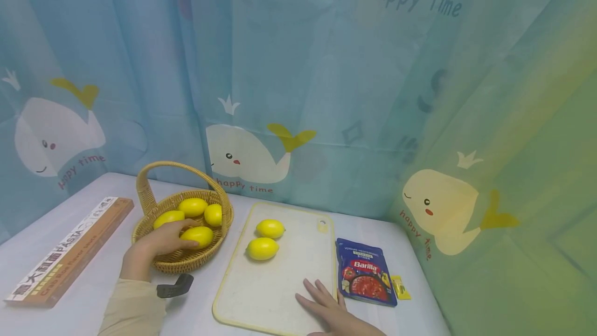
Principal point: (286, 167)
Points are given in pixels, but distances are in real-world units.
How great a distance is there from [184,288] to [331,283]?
0.324m

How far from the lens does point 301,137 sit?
1.777 feet

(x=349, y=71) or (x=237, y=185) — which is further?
(x=237, y=185)

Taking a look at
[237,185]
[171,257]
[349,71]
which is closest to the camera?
[349,71]

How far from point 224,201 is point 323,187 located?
31.6 centimetres

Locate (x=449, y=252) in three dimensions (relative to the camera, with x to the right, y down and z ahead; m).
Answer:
(0.398, 0.231, 0.542)

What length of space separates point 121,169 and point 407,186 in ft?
3.032

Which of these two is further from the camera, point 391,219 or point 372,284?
point 391,219

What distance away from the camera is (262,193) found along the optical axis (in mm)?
729

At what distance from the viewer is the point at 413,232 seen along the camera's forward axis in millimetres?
703

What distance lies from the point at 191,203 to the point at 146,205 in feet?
0.370

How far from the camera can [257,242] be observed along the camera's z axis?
539 millimetres

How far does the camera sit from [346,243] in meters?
0.622

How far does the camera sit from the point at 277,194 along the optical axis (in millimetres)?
723

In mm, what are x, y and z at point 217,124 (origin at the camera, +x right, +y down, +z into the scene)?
(-174, -120, 553)

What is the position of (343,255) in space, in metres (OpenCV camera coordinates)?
(0.151, 0.260, 0.589)

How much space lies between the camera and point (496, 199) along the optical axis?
0.452m

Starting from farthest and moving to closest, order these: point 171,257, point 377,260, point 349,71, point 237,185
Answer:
point 237,185 > point 377,260 > point 171,257 > point 349,71

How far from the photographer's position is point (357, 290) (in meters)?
0.510

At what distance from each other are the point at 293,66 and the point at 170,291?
0.515 m

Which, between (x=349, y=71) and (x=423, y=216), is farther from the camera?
(x=423, y=216)

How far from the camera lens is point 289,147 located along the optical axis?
1.860 feet

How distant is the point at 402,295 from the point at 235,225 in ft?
1.533
